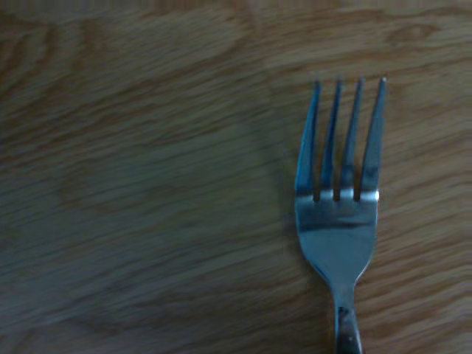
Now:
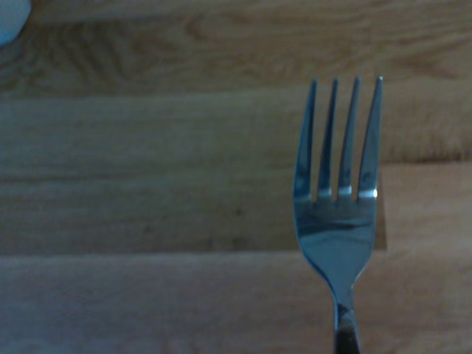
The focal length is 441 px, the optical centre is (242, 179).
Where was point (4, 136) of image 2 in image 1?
out of view
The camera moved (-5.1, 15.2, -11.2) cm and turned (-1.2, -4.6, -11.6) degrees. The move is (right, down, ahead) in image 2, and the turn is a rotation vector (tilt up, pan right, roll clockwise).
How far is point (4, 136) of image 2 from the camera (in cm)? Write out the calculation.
In image 1: out of view, so can't triangulate
Estimated depth ≈ 27.3 cm
